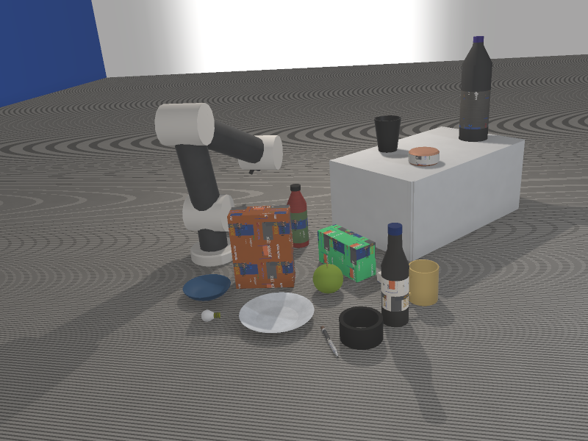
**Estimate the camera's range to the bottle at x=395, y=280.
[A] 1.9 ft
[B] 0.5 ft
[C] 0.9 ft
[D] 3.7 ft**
[D] 3.7 ft

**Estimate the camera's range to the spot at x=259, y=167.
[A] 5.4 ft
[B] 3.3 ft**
[A] 5.4 ft

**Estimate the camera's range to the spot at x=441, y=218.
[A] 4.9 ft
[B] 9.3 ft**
[A] 4.9 ft

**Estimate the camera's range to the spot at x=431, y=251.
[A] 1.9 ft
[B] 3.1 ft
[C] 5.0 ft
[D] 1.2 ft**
[C] 5.0 ft

